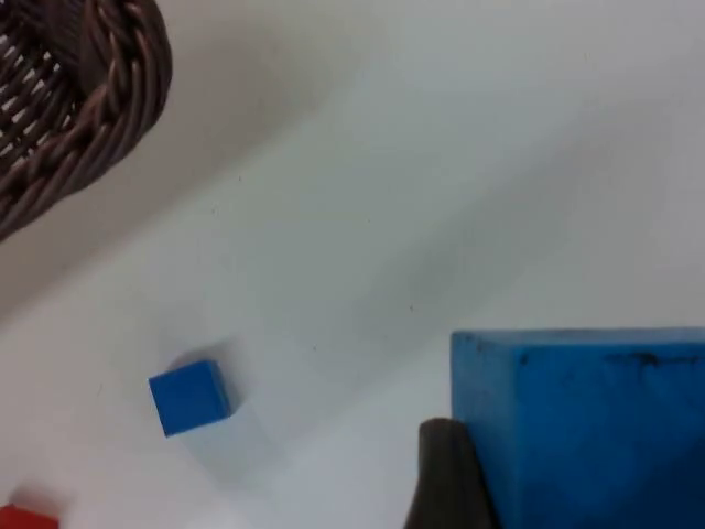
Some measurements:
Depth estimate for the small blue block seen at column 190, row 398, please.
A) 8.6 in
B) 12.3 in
B
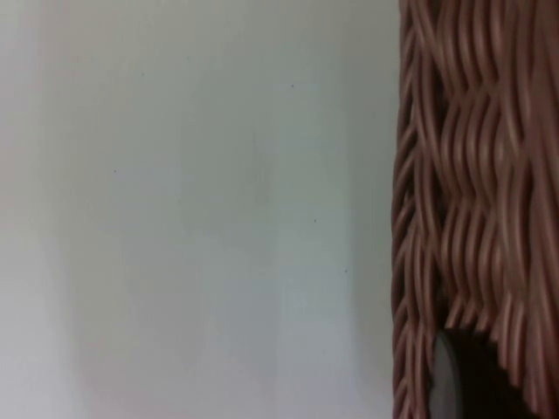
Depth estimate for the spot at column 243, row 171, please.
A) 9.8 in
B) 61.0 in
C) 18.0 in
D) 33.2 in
A
